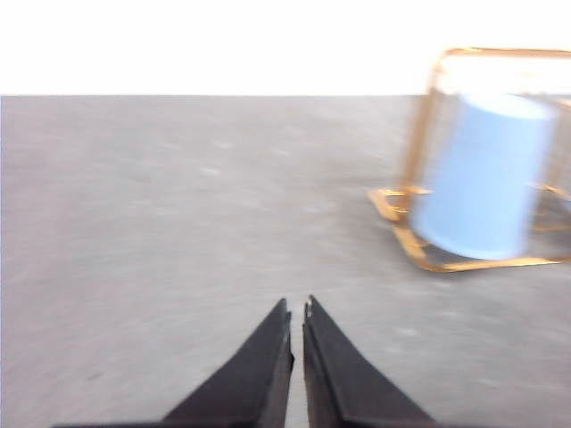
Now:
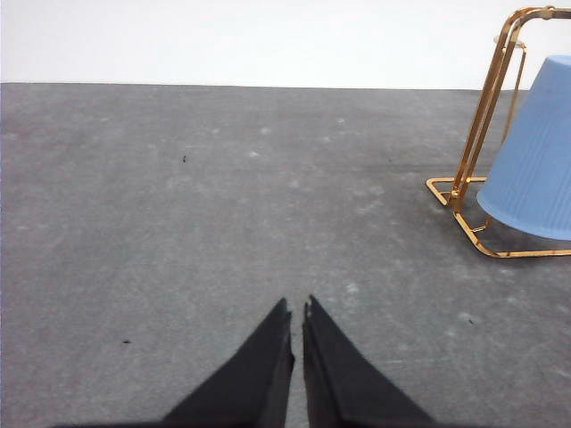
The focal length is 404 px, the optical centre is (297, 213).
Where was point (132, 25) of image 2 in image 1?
[83, 36]
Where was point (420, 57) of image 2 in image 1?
[371, 65]
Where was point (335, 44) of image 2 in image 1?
[290, 53]
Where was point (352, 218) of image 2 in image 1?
[308, 237]
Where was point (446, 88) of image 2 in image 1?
[396, 94]
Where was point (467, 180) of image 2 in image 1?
[410, 199]
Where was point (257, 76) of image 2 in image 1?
[213, 84]
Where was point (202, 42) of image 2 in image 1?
[156, 52]
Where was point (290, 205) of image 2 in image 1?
[249, 226]
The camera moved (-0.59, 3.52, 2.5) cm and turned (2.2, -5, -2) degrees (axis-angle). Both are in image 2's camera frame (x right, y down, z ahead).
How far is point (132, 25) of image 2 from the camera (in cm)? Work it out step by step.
In image 1: (83, 36)
Lens distortion: small
Corrected for the turn = (83, 36) rotated by (-2.2, 5, 2) degrees = (135, 54)
Disparity in y = 54 − 25 = 29 px
Pixels from centre = 54 − 213 = -159 px
Depth = (focal length × move down − pixels from centre × move ahead) / disparity = (404 × 3.52 − (-159) × 2.5) / 29 = (1422.08 − (-397.5)) / 29 = 1819.58 / 29 = 62.7 cm
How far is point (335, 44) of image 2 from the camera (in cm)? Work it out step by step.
In image 1: (290, 53)
Lens distortion: small
Corrected for the turn = (290, 53) rotated by (-2.2, 5, 2) degrees = (330, 71)
Disparity in y = 71 − 44 = 27 px
Pixels from centre = 71 − 213 = -142 px
Depth = (focal length × move down − pixels from centre × move ahead) / disparity = (404 × 3.52 − (-142) × 2.5) / 27 = (1422.08 − (-355)) / 27 = 1777.08 / 27 = 65.8 cm
